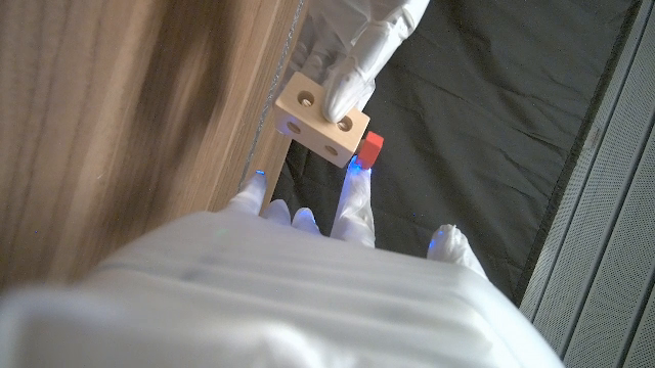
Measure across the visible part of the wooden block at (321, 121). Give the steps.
Real span ≈ 5.8 cm
Opposite edges: (280, 95), (357, 145)
Span in the image = sqrt((357 - 280)^2 + (145 - 95)^2) = 92 px
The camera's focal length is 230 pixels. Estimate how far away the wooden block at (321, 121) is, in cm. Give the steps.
Depth = focal length * real span / span in the image = 230 * 5.8 / 92 = 14.5 cm
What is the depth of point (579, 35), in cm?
67.6
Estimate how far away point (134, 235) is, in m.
0.21
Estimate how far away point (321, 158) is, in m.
0.66
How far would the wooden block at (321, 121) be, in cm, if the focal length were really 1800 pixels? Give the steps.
Depth = focal length * real span / span in the image = 1800 * 5.8 / 92 = 113.5 cm
